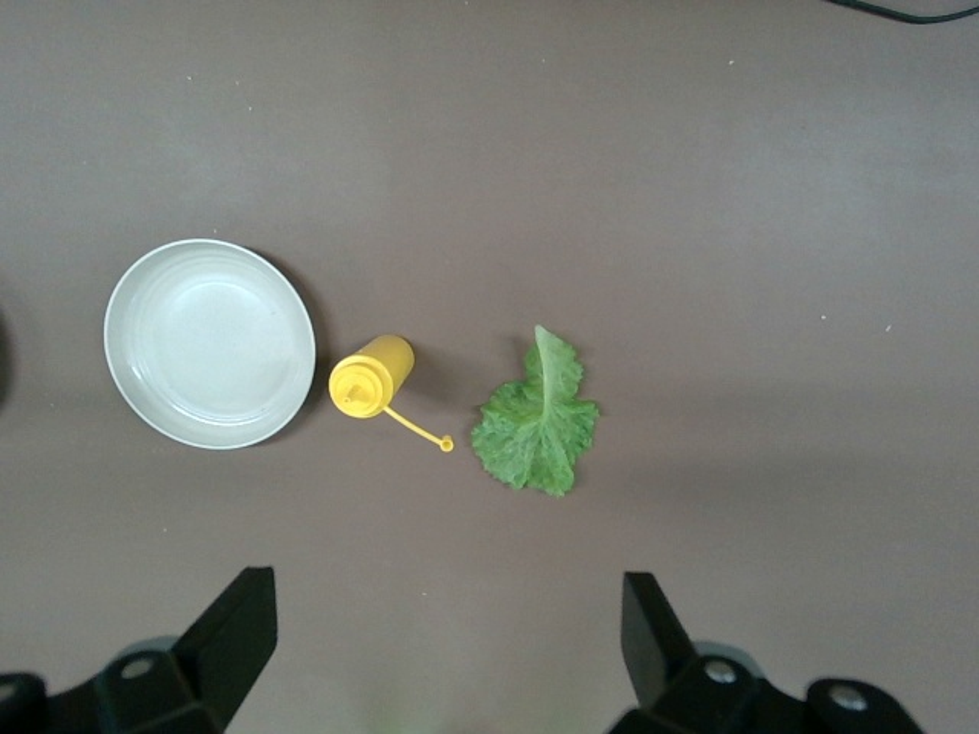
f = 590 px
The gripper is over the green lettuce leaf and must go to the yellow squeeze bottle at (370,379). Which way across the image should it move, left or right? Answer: Left.
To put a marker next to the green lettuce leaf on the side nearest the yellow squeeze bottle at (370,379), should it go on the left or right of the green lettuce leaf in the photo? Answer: Left.
